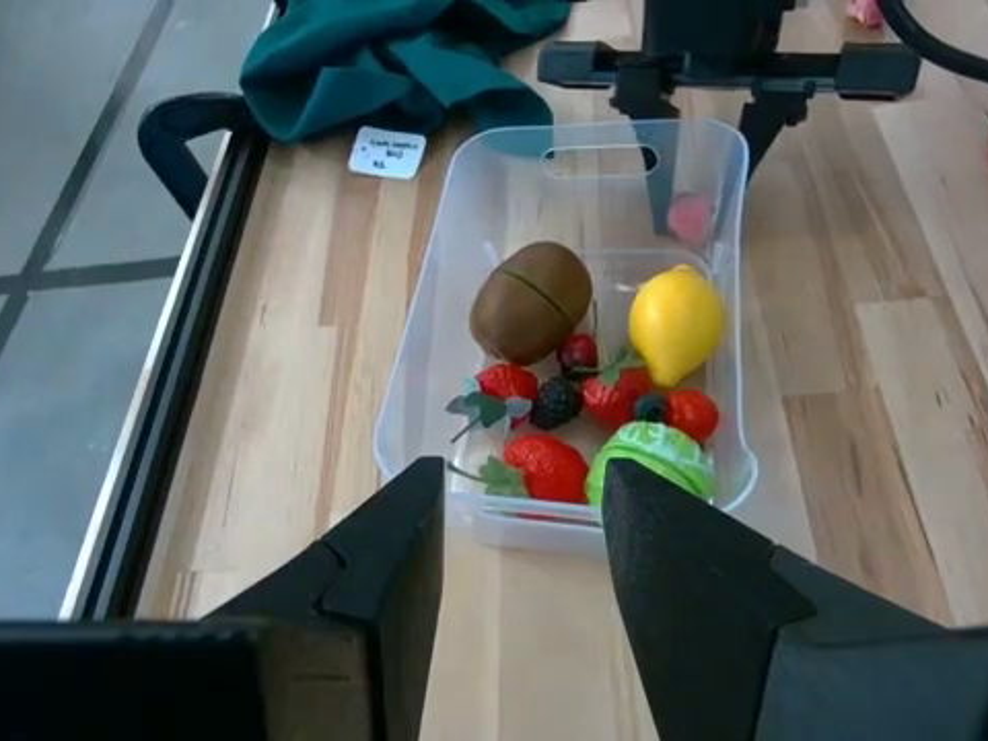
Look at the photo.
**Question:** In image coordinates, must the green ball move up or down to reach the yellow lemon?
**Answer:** up

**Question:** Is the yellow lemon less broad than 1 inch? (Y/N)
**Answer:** N

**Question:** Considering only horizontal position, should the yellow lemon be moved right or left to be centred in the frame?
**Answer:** left

